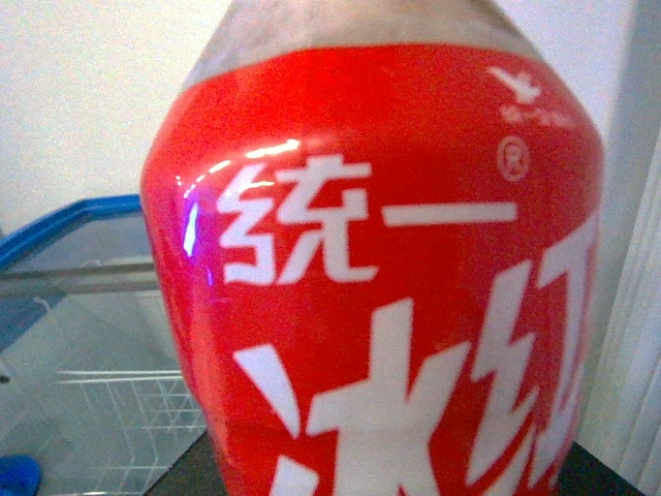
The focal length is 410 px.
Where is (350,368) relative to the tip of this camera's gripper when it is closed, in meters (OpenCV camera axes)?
(-0.005, -0.005, -0.039)

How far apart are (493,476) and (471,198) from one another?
4.7cm

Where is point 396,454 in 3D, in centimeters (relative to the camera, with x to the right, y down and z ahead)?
(1.0, 3.1, 6.3)

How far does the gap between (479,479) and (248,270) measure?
52 mm

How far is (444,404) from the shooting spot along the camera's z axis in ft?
0.22

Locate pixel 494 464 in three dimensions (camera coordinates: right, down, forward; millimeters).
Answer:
(28, 36, 70)

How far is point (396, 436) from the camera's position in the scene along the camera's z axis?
0.06 metres

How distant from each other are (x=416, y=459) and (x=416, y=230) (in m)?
0.04

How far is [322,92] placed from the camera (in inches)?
2.41

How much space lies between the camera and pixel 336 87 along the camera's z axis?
0.06 meters

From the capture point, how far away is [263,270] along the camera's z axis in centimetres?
6.1

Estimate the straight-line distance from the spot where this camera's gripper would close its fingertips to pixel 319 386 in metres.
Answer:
0.04

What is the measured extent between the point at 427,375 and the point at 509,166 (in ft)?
0.11

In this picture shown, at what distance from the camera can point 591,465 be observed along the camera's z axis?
0.199 ft

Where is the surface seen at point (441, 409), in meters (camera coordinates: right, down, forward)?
(0.018, 0.025, 0.066)

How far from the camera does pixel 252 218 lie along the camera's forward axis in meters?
0.06

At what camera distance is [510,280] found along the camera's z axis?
64 mm

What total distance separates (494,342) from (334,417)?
1.10 inches

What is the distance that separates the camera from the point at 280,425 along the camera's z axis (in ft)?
0.22

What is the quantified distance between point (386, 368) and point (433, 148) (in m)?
0.03
